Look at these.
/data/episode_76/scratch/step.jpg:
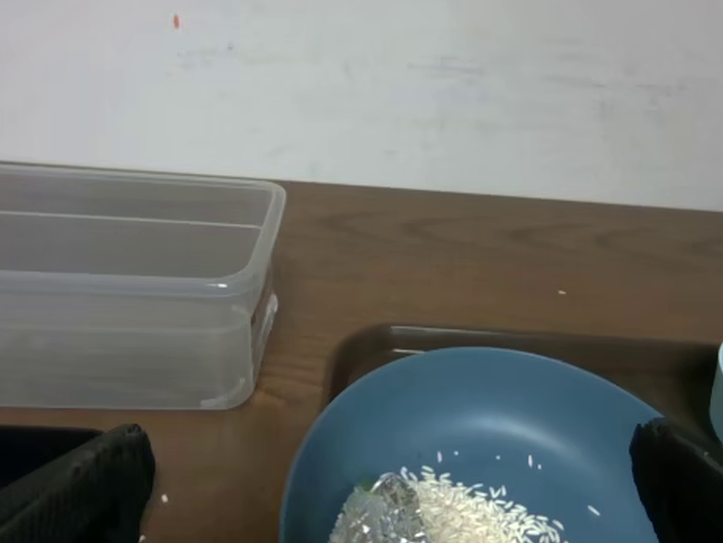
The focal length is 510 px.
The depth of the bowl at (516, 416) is 29.2 centimetres.
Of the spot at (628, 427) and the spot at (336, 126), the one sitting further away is the spot at (336, 126).
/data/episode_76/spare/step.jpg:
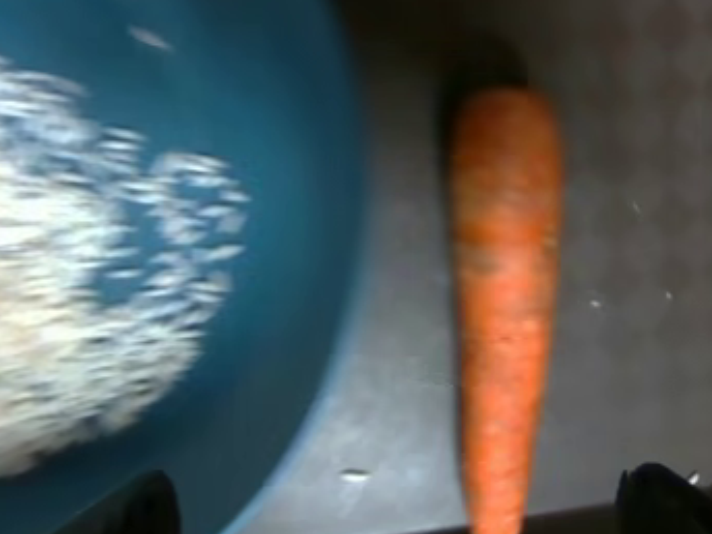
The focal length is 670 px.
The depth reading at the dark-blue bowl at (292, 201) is 16.2 centimetres.
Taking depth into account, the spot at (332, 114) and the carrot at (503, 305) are 6.5 centimetres apart.
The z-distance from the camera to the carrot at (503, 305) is 16.9 centimetres.
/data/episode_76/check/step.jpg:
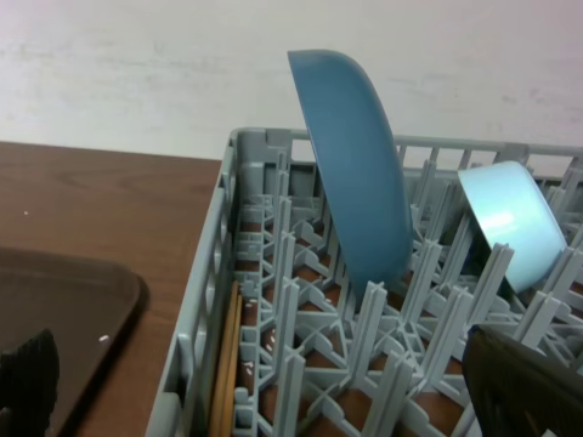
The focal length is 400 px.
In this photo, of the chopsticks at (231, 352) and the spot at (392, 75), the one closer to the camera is the chopsticks at (231, 352).
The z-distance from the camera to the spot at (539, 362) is 7.6 centimetres.
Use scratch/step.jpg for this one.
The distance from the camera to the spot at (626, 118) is 55.6 centimetres.
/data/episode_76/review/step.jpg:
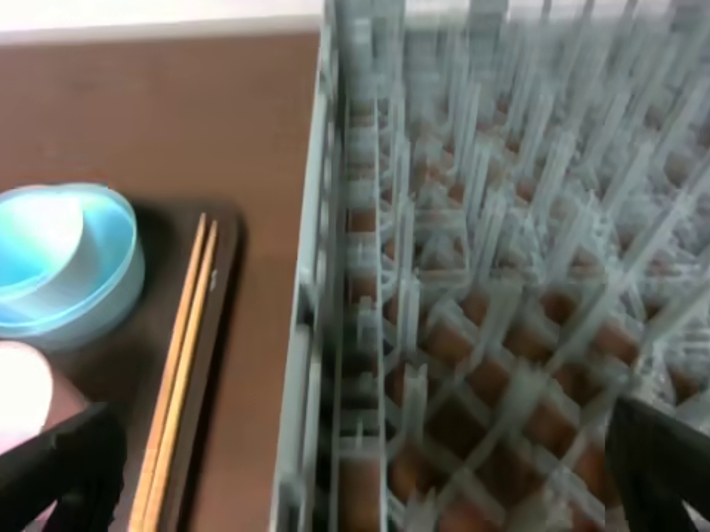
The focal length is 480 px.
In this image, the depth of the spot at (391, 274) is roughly 34.0 centimetres.
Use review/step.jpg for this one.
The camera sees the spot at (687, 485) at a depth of 7.0 centimetres.
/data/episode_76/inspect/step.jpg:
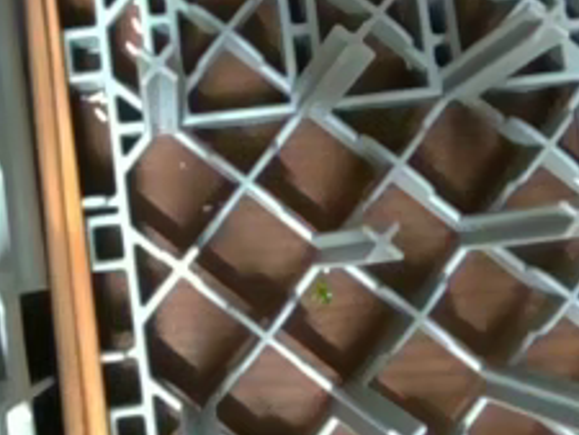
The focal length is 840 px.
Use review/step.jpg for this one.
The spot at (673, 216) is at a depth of 34.4 centimetres.
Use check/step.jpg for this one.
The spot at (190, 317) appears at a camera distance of 19.3 centimetres.
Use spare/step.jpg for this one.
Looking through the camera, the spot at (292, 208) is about 16.3 centimetres away.
